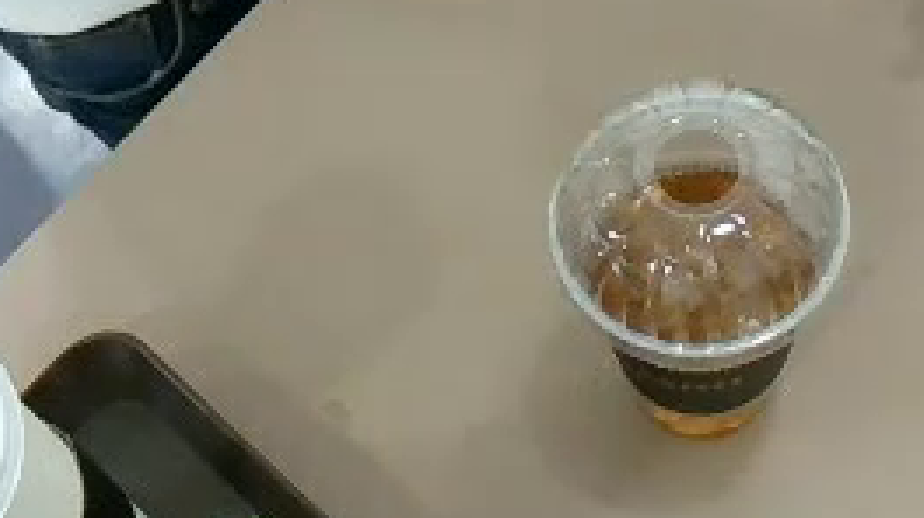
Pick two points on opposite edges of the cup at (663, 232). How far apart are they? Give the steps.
Real size ~ 8.8 cm
Edges: (565, 176), (809, 315)
Size in the image = sqrt((809 - 565)**2 + (315 - 176)**2) = 281 px
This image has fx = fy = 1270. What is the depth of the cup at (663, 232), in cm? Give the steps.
Distance from the camera = focal length * real size / size in the image = 1270 * 8.8 / 281 = 39.8 cm
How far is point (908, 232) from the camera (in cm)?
51.1
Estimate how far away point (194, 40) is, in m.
0.794
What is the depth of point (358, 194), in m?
0.586
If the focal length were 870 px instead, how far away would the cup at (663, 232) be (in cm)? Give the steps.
Distance from the camera = focal length * real size / size in the image = 870 * 8.8 / 281 = 27.2 cm
